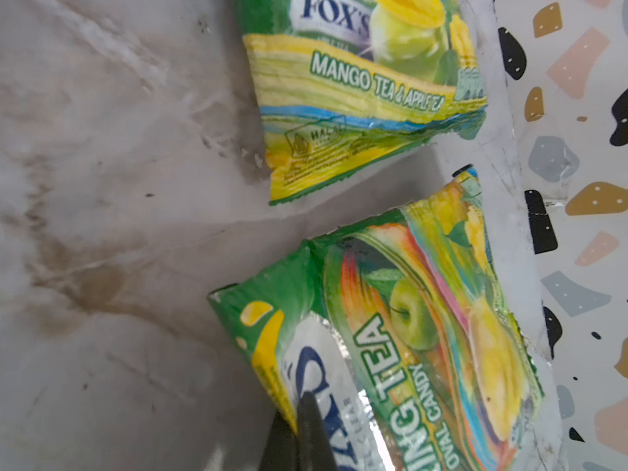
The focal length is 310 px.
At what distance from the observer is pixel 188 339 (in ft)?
0.317

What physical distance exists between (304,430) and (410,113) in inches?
4.11

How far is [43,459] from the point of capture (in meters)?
0.075

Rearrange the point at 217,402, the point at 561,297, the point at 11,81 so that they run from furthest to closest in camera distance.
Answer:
the point at 561,297, the point at 217,402, the point at 11,81

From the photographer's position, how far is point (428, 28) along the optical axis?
0.117 m

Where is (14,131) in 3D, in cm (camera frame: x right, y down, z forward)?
(-7.7, -2.5, 7.5)

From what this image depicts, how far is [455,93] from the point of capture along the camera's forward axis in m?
0.133

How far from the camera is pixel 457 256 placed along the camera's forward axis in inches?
5.18

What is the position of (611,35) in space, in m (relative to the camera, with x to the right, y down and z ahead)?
(0.221, -0.140, 0.243)

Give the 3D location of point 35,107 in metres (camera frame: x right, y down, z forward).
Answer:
(-0.074, -0.032, 0.078)

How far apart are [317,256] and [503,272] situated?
0.545 ft

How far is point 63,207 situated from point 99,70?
39 millimetres

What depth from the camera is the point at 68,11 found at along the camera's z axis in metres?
0.083

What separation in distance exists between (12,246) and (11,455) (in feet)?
0.156

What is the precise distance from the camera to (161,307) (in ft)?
0.305

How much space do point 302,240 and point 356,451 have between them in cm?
6.7

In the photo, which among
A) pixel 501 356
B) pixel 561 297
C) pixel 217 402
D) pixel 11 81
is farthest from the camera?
pixel 561 297

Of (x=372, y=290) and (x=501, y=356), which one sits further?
(x=501, y=356)

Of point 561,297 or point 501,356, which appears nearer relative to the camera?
point 501,356

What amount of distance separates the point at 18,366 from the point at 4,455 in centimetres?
1.9

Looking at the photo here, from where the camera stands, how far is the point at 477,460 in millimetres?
111

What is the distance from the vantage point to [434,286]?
11.8cm
